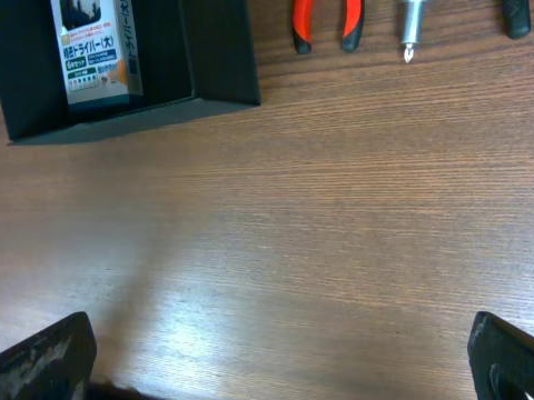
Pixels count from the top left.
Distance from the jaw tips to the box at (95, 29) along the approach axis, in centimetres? 27.4 cm
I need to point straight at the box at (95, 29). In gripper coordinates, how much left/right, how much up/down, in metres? 0.169 m to the left, 0.076 m up
